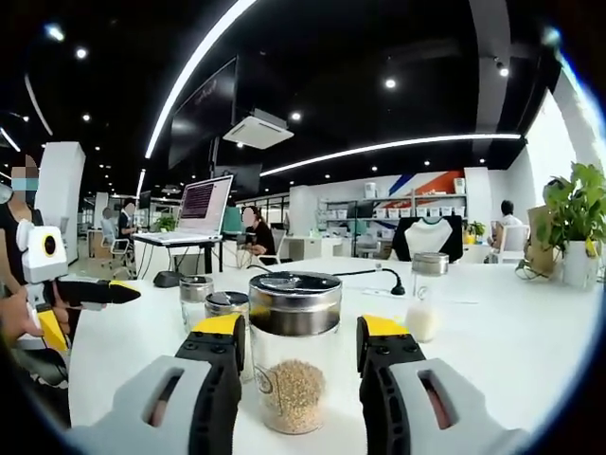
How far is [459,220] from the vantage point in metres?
0.812

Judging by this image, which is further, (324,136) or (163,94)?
(324,136)

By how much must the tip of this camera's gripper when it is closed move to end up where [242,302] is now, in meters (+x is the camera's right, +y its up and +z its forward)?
(-0.060, -0.008, 0.027)

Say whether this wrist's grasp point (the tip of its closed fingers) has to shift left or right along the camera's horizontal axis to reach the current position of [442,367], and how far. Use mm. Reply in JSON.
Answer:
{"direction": "right", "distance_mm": 44}

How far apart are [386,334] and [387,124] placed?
4086 mm

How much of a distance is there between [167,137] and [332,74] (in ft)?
12.105

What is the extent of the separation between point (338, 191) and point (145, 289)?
582.1 centimetres

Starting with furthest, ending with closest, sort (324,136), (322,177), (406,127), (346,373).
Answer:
(322,177), (324,136), (406,127), (346,373)

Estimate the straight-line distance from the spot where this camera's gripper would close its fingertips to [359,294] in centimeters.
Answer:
35.9

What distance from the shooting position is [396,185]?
16.327 feet

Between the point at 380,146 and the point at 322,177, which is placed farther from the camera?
the point at 322,177

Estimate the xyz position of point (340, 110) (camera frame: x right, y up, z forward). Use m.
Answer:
(0.690, 2.046, 3.031)

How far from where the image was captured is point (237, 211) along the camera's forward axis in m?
1.870

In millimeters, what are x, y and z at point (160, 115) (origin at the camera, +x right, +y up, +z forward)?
(-2069, 1652, 2054)

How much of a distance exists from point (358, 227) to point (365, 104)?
7.458 feet

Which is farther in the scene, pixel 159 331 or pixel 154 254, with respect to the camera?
pixel 154 254

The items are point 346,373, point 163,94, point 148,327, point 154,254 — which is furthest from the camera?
point 163,94

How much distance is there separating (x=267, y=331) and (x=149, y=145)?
4513 mm

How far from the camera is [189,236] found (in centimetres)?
61.9

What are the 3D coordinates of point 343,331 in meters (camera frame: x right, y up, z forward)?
(0.063, -0.156, 0.267)

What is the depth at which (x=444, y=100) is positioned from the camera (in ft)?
6.714

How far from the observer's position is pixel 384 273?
67.1cm

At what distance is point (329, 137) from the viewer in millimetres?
4012

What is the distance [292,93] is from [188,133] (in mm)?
2584

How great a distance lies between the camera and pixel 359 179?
5581 mm

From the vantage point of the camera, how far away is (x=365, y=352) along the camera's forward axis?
75 mm

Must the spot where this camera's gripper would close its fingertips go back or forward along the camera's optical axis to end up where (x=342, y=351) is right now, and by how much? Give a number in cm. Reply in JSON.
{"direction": "forward", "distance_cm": 8.5}
